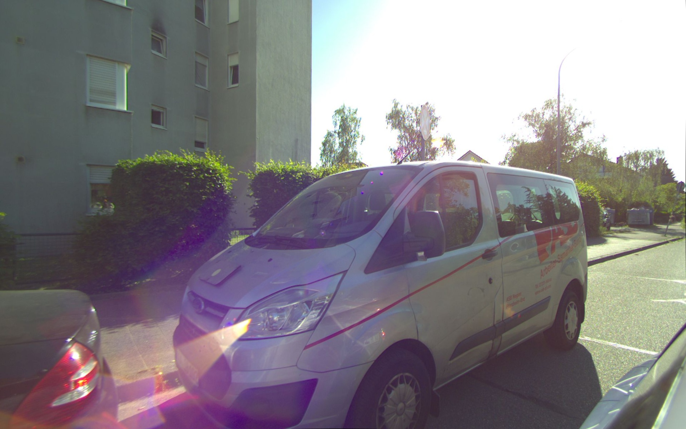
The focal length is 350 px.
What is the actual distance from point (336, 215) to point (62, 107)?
9460mm

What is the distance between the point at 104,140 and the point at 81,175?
104 cm

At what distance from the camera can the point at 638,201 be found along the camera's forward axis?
36501mm

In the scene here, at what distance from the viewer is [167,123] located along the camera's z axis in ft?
46.3

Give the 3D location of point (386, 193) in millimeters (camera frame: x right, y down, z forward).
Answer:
(348, -119, 2567)

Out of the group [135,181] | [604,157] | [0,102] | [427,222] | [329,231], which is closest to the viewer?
[427,222]

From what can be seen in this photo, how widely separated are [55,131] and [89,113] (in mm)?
878

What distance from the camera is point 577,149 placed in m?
35.9

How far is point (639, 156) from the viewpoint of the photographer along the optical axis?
1342 inches

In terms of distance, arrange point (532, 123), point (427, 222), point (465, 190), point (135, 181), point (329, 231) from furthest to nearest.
1. point (532, 123)
2. point (135, 181)
3. point (465, 190)
4. point (329, 231)
5. point (427, 222)

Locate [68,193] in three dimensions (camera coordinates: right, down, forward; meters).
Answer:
(-6.80, -0.41, 8.94)

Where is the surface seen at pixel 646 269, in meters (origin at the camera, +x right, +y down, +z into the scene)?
(8.00, 1.46, 9.21)

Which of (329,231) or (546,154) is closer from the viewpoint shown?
(329,231)

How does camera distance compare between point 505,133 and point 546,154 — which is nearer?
point 546,154

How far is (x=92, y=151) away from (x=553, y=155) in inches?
1617

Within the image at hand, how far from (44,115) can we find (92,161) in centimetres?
138

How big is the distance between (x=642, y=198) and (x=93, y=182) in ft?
151

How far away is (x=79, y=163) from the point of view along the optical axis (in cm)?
904

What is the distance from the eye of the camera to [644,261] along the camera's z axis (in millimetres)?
10577

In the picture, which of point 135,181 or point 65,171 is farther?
point 65,171

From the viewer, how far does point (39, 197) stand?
8.59 meters

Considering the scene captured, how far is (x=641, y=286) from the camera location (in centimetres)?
711

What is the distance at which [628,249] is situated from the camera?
1296cm
